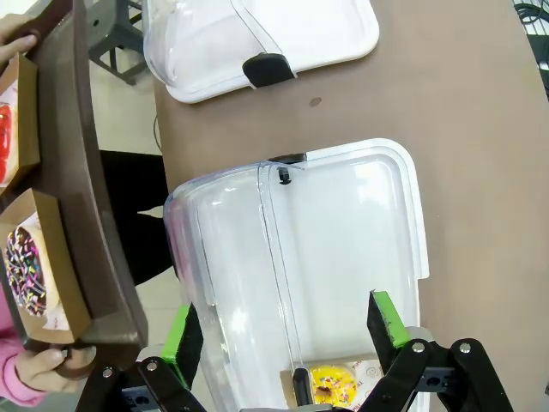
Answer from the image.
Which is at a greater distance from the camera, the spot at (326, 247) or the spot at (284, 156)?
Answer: The spot at (326, 247).
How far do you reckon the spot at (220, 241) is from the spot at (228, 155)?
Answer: ~12cm.
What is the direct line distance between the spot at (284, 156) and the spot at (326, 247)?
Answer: ~13cm.
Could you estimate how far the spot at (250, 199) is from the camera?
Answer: ~41cm.
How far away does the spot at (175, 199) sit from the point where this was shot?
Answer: ~27cm.
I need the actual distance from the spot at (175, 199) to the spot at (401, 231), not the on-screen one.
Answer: ~27cm.
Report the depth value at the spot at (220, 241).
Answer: ~43cm.
